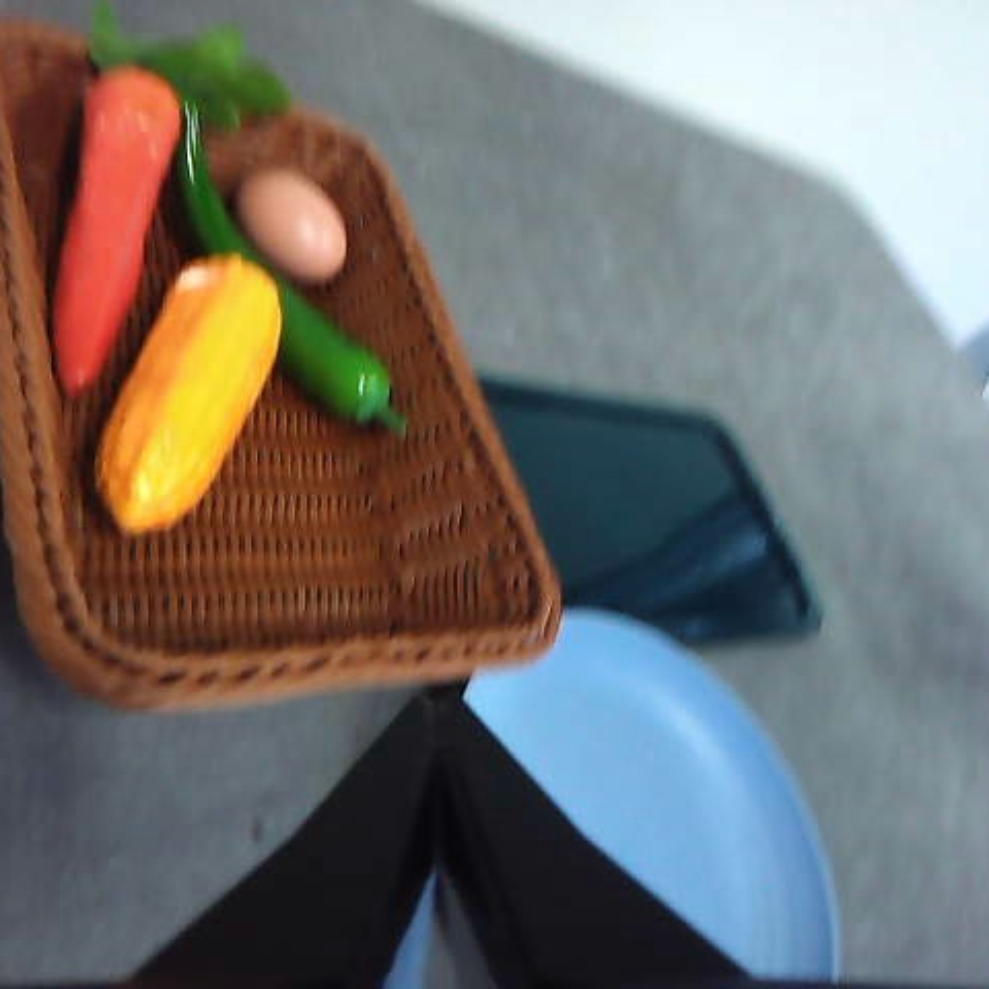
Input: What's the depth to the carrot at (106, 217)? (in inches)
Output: 14.4 in
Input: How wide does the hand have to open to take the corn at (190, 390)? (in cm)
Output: 4.5 cm
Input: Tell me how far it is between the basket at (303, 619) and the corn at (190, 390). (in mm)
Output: 98 mm
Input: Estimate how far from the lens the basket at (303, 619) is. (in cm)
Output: 36.3 cm
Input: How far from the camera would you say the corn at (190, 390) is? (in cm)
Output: 33.1 cm
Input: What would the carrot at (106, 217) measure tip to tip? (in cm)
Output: 13.1 cm
